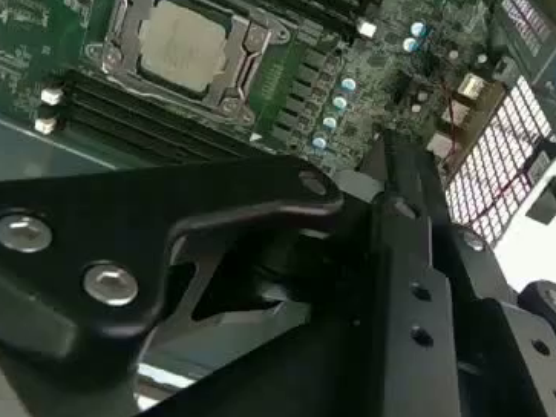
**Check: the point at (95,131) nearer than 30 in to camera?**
yes

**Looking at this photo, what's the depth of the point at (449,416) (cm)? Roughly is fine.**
7 cm

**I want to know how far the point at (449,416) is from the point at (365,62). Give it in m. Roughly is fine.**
0.29 m

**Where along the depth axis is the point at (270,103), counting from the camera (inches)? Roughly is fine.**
14 in

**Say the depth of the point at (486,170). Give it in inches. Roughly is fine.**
11 in

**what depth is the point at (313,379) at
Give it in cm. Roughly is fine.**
8 cm

